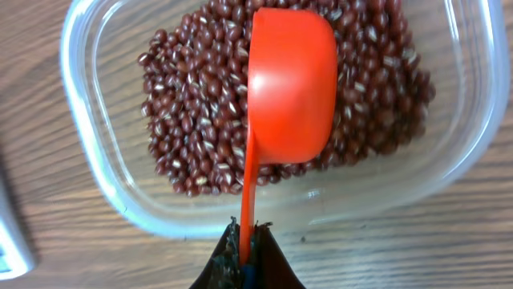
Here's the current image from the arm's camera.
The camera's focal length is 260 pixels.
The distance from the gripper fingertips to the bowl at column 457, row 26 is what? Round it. 15 cm.
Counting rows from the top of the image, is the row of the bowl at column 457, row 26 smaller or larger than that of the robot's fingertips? Smaller.
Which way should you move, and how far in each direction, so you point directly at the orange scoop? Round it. Right 1 cm and up 6 cm.
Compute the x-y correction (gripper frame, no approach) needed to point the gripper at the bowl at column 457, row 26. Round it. Right 11 cm and up 7 cm.
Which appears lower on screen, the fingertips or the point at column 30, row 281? The point at column 30, row 281.
